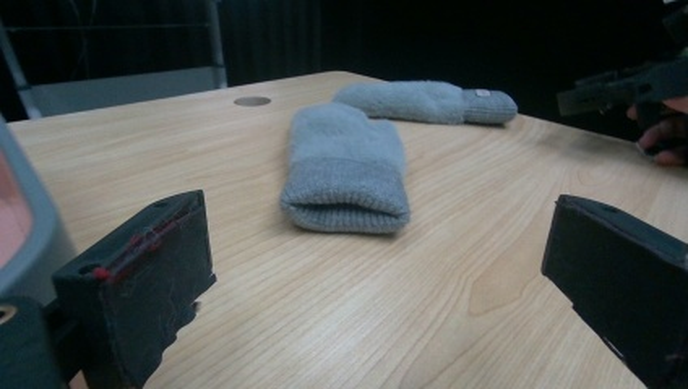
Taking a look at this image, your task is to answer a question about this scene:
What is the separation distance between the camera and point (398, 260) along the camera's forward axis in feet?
0.685

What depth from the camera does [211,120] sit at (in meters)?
0.410

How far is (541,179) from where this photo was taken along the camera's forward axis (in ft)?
1.016

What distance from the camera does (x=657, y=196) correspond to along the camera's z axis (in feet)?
0.946

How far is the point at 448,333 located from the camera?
0.164 meters

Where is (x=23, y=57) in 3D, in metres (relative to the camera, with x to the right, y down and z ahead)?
(-0.880, -0.377, 0.961)

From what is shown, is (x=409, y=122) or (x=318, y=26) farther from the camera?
(x=318, y=26)

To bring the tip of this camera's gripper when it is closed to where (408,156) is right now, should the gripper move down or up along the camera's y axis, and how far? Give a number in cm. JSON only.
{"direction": "up", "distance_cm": 4.5}

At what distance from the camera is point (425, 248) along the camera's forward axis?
0.219 metres

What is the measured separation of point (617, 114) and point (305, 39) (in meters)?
1.015

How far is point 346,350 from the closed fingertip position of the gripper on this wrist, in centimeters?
7.4

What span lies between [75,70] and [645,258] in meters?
1.338

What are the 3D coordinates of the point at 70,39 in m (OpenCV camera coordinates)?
(-0.778, -0.442, 0.993)

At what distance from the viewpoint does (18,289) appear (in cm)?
6.4

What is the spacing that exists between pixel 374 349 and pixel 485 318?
0.059m

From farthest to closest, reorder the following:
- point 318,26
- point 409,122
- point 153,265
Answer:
point 318,26 → point 409,122 → point 153,265

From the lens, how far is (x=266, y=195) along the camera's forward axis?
0.267 m

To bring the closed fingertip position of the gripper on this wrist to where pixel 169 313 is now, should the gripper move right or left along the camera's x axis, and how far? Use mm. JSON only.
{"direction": "left", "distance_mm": 46}

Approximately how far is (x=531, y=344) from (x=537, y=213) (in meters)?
0.129

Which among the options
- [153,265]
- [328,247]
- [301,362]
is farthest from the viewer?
[328,247]

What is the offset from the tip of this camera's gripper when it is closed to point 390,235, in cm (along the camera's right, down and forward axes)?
(2.0, 1.9, 11.6)

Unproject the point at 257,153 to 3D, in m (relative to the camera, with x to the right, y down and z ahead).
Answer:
(-0.082, -0.039, 0.333)

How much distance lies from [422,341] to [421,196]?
0.135 metres

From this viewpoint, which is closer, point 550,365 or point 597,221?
point 597,221

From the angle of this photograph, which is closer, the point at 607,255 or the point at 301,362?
the point at 607,255

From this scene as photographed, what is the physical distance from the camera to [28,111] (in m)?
0.944

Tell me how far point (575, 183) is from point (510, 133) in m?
0.124
